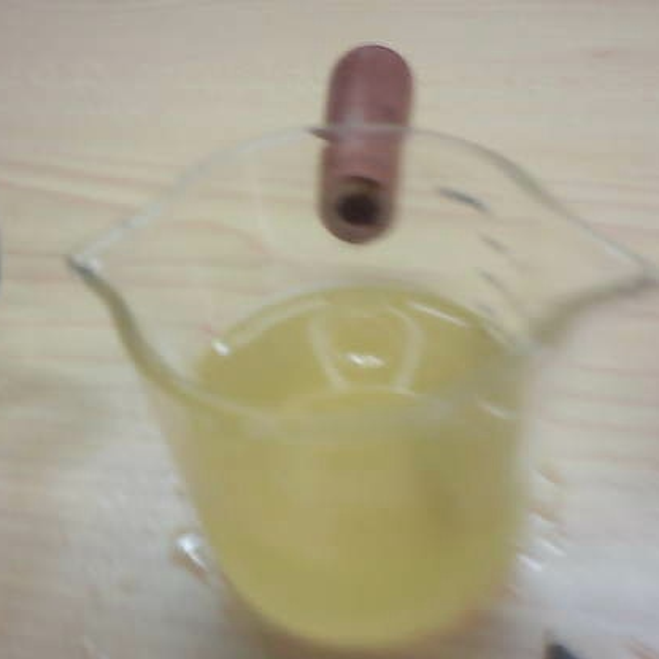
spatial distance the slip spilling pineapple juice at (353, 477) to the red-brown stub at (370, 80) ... 3.0 inches
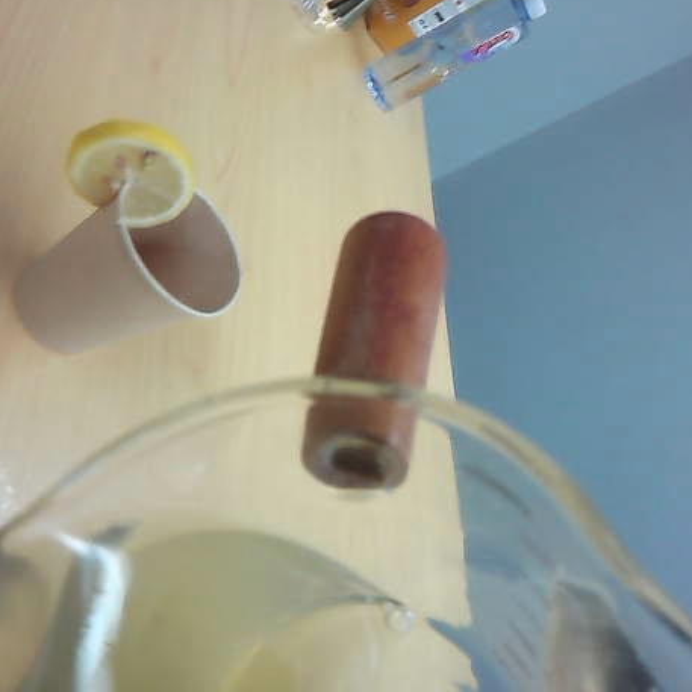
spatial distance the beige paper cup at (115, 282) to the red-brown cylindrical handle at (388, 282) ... 9.9 inches
